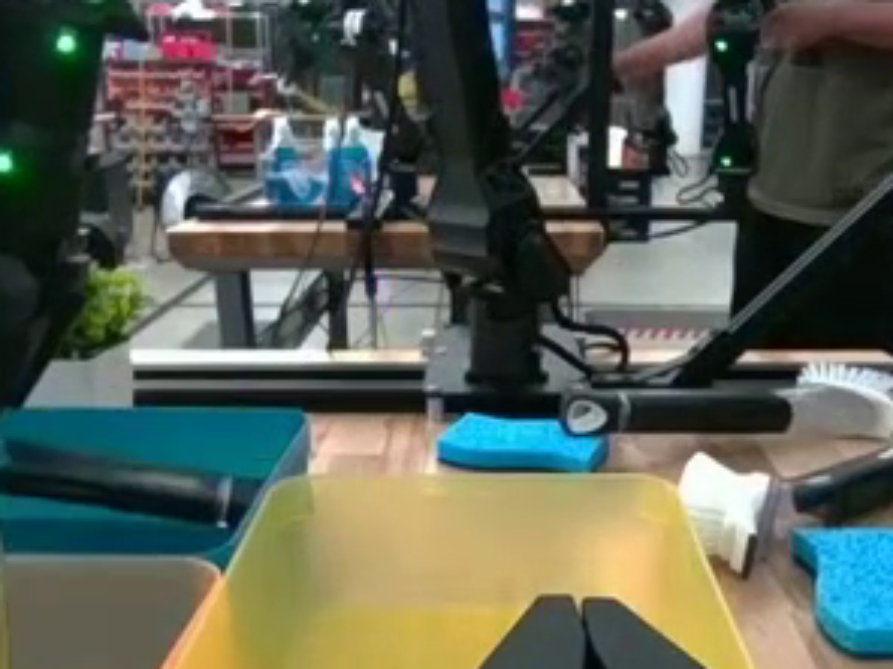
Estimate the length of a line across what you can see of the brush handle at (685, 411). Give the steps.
Actual size ≈ 17.8 cm
Opposite edges: (562, 413), (791, 410)
Size in pixels = sqrt((791 - 562)^2 + (413 - 410)^2) = 229 px
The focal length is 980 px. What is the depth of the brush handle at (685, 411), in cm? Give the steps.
Depth = focal length * actual size / size in pixels = 980 * 17.8 / 229 = 76.2 cm
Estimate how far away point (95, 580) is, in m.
0.414
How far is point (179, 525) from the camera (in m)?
0.496
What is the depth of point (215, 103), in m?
3.397
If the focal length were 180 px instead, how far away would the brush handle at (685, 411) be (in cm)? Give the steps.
Depth = focal length * actual size / size in pixels = 180 * 17.8 / 229 = 14.0 cm
